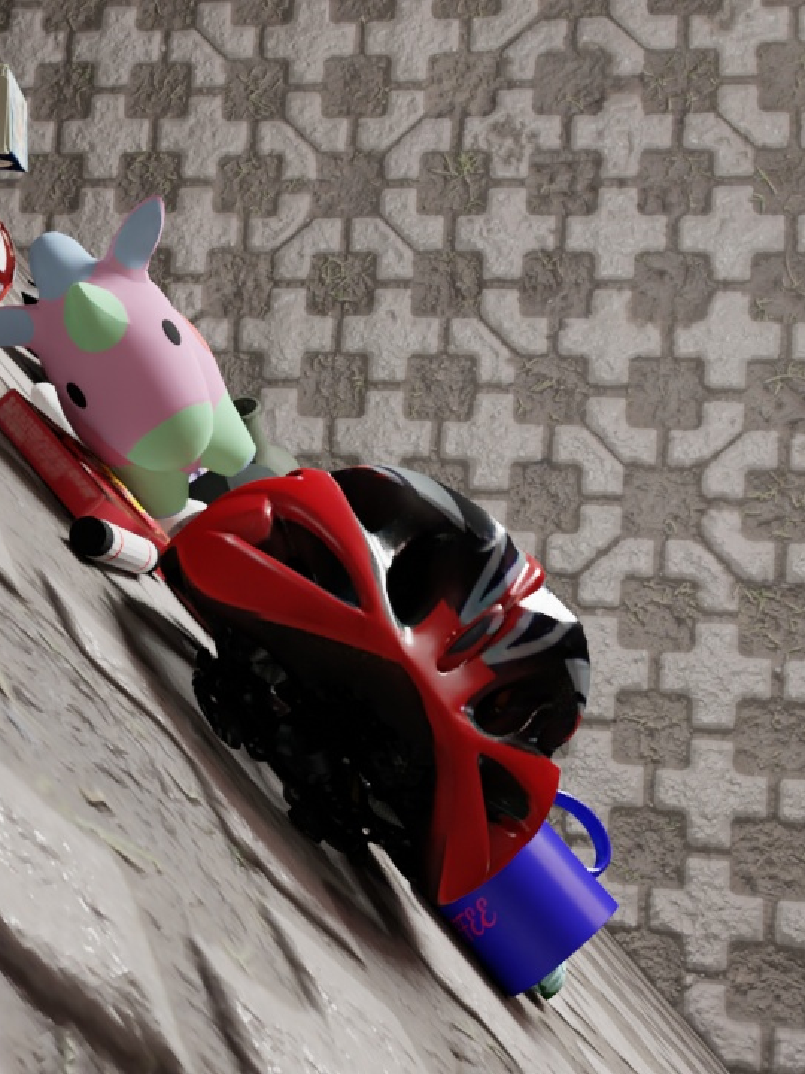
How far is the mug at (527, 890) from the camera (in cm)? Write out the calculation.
Opposite edges: (484, 966), (610, 839)
Physical span parallel to the image plane ≈ 10.2 cm
Span in the image = √((610 - 484)² + (966 - 839)²) = 179 px
Focal length ≈ 1370 px
Distance = focal length × physical span / span in the image = 1370 × 10.2 / 179 = 78.1 cm
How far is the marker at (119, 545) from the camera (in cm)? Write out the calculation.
Opposite edges: (68, 532), (158, 562)
Physical span parallel to the image plane ≈ 4.9 cm
Span in the image = √((158 - 68)² + (562 - 532)²) = 95 px
Distance = focal length × physical span / span in the image = 1370 × 4.9 / 95 = 70.7 cm
